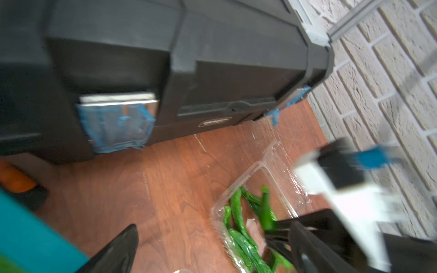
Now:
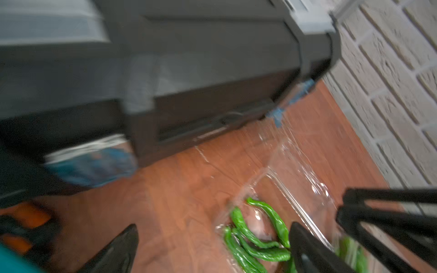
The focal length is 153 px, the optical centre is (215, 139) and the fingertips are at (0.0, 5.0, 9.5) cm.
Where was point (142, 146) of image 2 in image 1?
[164, 114]
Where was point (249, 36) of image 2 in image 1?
[273, 30]
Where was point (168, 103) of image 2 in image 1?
[204, 72]
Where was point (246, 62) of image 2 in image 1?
[270, 52]
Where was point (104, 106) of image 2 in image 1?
[151, 57]
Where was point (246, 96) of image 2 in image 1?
[260, 88]
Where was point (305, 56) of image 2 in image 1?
[310, 61]
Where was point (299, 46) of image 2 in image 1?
[308, 50]
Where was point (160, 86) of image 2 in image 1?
[203, 51]
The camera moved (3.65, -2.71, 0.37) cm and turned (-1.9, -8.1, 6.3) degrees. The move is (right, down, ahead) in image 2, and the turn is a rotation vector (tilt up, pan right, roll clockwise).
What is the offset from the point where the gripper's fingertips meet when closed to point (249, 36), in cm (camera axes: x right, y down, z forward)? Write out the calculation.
In image 1: (273, 30)
Lens distortion: small
Without the rotation = (273, 30) rotated by (1.9, 8.1, -6.3) degrees = (287, 7)
Shift in x = 287 − 249 = 38 px
Pixels from centre = 287 − 215 = 72 px
Depth = (focal length × move right − pixels from centre × move ahead) ÷ shift = (153 × 3.65 − 72 × 0.37) ÷ 38 = (558.45 − 26.64) ÷ 38 = 531.81 ÷ 38 = 14.0 cm
Right of the camera ≈ 3.1 cm
Down from the camera ≈ -8.9 cm
Offset = (right, down, depth) − fingertips = (3.1, -8.9, 14.0) − (0.0, 5.0, 9.5) = (3.1, -13.9, 4.5) cm
Between the fingers? no
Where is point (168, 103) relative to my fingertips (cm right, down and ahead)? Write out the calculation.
In image 1: (204, 72)
Lens distortion: small
Without the rotation = (204, 72) rotated by (1.9, 8.1, -6.3) degrees = (218, 67)
Shift in x = 218 − 168 = 50 px
Pixels from centre = 218 − 215 = 3 px
Depth = (focal length × move right − pixels from centre × move ahead) ÷ shift = (153 × 3.65 − 3 × 0.37) ÷ 50 = (558.45 − 1.11) ÷ 50 = 557.34 ÷ 50 = 11.1 cm
Right of the camera ≈ -3.4 cm
Down from the camera ≈ -2.4 cm
Offset = (right, down, depth) − fingertips = (-3.4, -2.4, 11.1) − (0.0, 5.0, 9.5) = (-3.4, -7.4, 1.6) cm
Between the fingers? no
